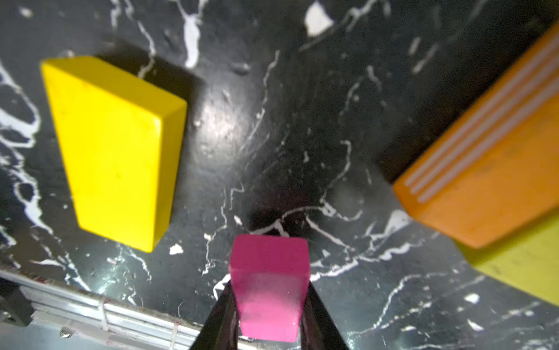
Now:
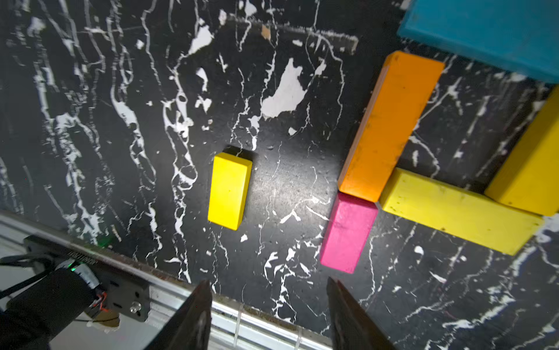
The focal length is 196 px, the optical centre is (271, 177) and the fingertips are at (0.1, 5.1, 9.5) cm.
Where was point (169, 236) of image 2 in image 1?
[22, 229]
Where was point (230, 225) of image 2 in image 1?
[139, 246]
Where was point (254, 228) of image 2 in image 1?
[196, 239]
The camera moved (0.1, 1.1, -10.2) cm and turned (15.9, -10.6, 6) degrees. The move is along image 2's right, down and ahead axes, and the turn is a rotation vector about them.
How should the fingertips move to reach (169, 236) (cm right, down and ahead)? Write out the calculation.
Same point in image 1: (22, 229)
Lens distortion: small
Corrected for the turn = (22, 229) rotated by (-15.9, 10.6, -6) degrees = (85, 300)
Parallax in x = 85 − 169 = -84 px
Pixels from centre = 85 − 271 = -186 px
Depth = (focal length × move right − pixels from centre × move ahead) ÷ parallax = (196 × 0.1 − (-186) × (-10.2)) ÷ (-84) = (19.6 − 1897.2) ÷ (-84) = -1877.6 ÷ (-84) = 22.4 cm
Right of the camera ≈ -11.7 cm
Down from the camera ≈ 6.3 cm
From the fingertips = (right, down, depth) − fingertips = (-11.7, 6.3, 22.4) − (0.1, 5.1, 9.5) = (-11.8, 1.2, 12.9) cm
If I closed now, would that point be between the fingertips? no
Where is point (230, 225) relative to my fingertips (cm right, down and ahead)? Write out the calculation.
Same point in image 1: (139, 246)
Lens distortion: small
Corrected for the turn = (139, 246) rotated by (-15.9, 10.6, -6) degrees = (182, 317)
Parallax in y = 317 − 225 = 92 px
Pixels from centre = 317 − 177 = 140 px
Depth = (focal length × move down − pixels from centre × move ahead) ÷ parallax = (196 × 1.1 − 140 × (-10.2)) ÷ 92 = (215.6 − (-1428)) ÷ 92 = 1643.6 ÷ 92 = 17.9 cm
Right of the camera ≈ -3.8 cm
Down from the camera ≈ 4.1 cm
From the fingertips = (right, down, depth) − fingertips = (-3.8, 4.1, 17.9) − (0.1, 5.1, 9.5) = (-3.9, -1.0, 8.4) cm
If I closed now, would that point be between the fingertips? no
